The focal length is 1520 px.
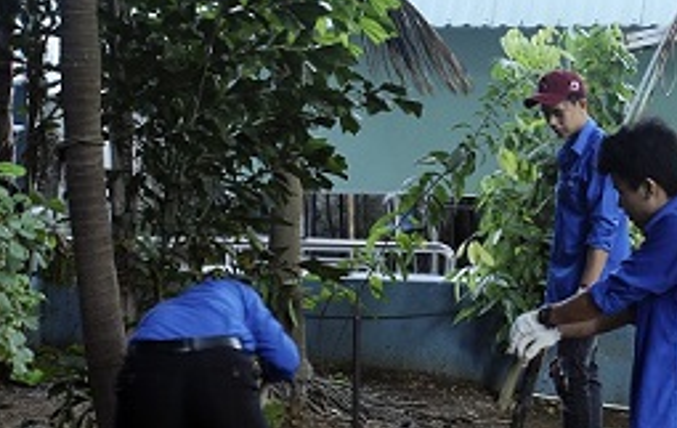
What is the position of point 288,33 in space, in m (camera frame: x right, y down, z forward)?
(-0.17, -0.61, 5.23)

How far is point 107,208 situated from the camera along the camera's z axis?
499cm

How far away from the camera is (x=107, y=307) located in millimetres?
4951

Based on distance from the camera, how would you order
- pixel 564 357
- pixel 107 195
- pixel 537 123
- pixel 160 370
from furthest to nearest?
1. pixel 537 123
2. pixel 564 357
3. pixel 107 195
4. pixel 160 370

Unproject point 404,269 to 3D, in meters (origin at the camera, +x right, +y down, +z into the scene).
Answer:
(0.41, 0.34, 9.29)

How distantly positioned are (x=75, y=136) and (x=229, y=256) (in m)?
0.94

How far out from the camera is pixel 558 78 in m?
6.25

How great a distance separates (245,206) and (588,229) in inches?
58.4

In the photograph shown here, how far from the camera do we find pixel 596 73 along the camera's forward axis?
8584 mm

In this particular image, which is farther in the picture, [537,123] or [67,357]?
[537,123]

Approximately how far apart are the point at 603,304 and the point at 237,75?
164 cm

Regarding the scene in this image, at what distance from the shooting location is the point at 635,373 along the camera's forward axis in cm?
437

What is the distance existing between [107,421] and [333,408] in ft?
10.2

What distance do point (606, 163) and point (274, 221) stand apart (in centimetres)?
152

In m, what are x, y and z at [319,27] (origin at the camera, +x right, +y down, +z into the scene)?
(-0.06, -0.65, 5.40)

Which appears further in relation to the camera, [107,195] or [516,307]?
[516,307]

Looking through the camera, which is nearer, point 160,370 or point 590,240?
point 160,370

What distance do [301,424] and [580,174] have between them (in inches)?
87.6

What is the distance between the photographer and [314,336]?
9.63 meters

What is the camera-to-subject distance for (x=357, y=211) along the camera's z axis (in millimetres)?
12993

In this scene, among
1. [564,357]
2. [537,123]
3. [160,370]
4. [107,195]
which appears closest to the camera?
[160,370]

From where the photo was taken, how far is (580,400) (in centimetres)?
667

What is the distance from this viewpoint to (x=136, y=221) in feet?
18.1
